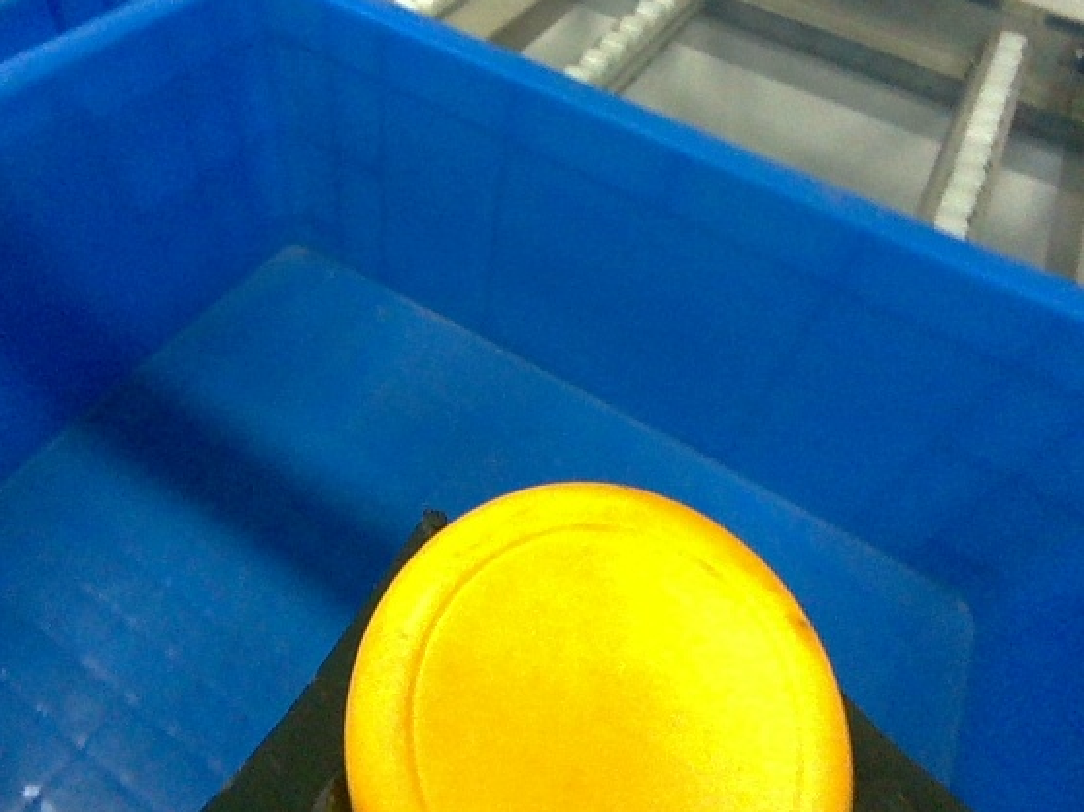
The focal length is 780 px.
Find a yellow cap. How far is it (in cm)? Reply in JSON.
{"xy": [597, 667], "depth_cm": 6.1}
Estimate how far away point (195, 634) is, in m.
0.321
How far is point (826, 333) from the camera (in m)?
0.297
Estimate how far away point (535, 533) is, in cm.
6.7
